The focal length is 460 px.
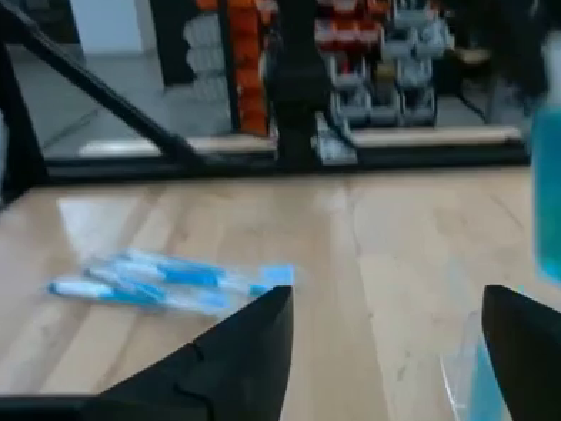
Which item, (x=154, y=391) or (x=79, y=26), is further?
(x=79, y=26)

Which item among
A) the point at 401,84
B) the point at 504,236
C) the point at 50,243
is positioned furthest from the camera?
the point at 401,84

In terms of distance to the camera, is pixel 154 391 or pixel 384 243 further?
pixel 384 243

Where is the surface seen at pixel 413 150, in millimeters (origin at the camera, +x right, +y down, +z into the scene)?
(193, -87, 651)

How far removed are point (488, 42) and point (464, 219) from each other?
37.0cm

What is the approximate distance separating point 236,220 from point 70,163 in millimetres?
295

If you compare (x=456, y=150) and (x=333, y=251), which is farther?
(x=456, y=150)

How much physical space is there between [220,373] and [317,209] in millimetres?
487

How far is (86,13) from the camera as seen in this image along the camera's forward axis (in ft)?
16.639

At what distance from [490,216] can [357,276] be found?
7.57 inches

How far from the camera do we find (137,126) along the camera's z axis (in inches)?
24.54

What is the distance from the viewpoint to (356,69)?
216.7 cm

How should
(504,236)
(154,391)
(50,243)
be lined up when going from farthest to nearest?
1. (50,243)
2. (504,236)
3. (154,391)

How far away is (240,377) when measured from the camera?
0.070 meters

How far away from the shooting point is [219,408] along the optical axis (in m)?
0.063

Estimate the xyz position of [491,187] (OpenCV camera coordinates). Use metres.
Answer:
(0.273, -0.030, 0.567)

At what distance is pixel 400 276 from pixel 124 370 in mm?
239

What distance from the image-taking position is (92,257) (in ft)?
1.601

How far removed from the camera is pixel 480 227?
479 mm

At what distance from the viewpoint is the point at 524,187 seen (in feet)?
1.834

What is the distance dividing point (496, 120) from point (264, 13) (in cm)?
139.4

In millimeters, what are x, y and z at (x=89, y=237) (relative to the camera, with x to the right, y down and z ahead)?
(-203, 30, 525)

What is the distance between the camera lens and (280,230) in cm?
51.0
